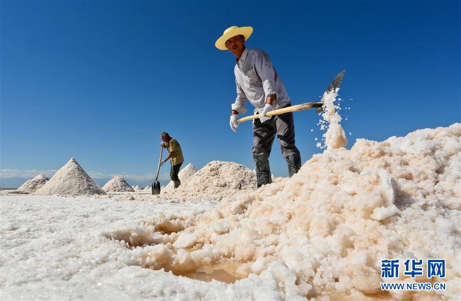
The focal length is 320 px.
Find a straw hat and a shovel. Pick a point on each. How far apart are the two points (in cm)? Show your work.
Straw hat: at (232, 34), depth ≈ 336.6 cm
Shovel: at (300, 106), depth ≈ 290.2 cm
Difference across the image ≈ 103.1 cm
Depth difference = 336.6 - 290.2 = 46.4 cm
Straight-line distance = √(difference across the image² + depth difference²) = √(103.1² + 46.4²) = 113.1 cm
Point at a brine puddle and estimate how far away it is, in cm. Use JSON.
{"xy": [213, 273], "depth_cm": 169.7}
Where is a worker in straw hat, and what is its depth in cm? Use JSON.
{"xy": [262, 100], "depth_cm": 347.9}
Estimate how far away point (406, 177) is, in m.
1.923
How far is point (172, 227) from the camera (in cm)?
227.0
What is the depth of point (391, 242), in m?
1.609
